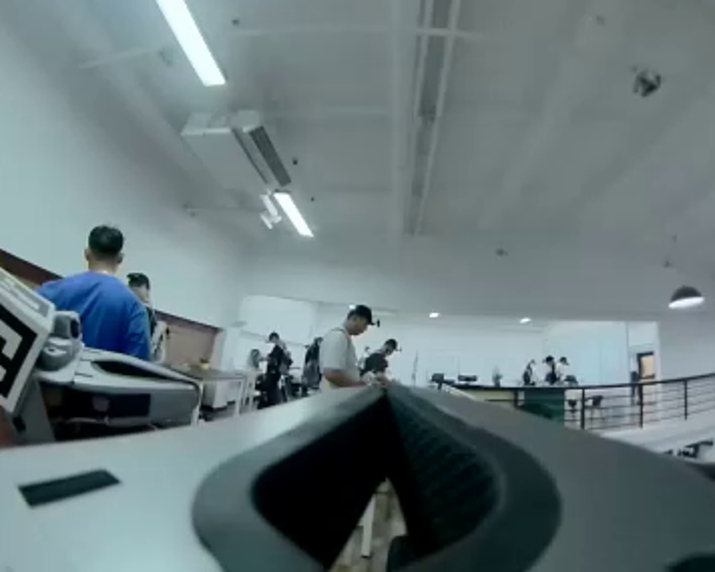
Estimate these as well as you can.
[request] Check whether the distance from the camera to the spot at (374, 209) is below 10 metres. Answer yes or no.
[reply] Yes
[request] Work out whether the spot at (444, 243) or the spot at (585, 191) is the more distant one.
[reply] The spot at (444, 243)
[request] Which object, the spot at (599, 255) or the spot at (270, 328), has more distance to the camera?
[reply] The spot at (270, 328)
[request] Estimate how far the spot at (599, 255) lies from the spot at (444, 243) in the physical scene. Measure in m.
[reply] 2.78 metres
[request] How far are the spot at (362, 213) and the spot at (374, 209) from each other? Measure in m.
[reply] 0.23 metres
